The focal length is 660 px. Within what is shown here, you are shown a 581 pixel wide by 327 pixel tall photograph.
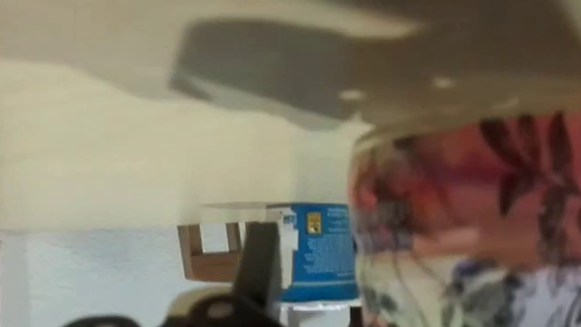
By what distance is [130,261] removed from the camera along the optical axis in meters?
1.38

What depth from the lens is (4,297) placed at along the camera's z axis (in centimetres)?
118.1

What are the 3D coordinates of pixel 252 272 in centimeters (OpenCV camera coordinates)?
(-0.7, 2.2, 13.3)

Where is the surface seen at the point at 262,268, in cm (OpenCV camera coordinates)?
(-0.6, 2.1, 13.5)

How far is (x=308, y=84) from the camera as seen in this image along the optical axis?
0.510 feet

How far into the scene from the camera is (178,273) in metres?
1.47

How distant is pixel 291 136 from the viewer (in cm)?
22.7

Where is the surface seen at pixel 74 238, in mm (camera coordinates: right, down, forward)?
(-408, 144, 1284)

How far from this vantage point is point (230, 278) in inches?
51.12

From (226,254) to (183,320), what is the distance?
1208mm

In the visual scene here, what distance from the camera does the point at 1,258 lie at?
1179mm

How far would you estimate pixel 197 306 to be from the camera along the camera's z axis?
0.12 metres

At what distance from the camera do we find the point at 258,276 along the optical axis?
0.433 feet
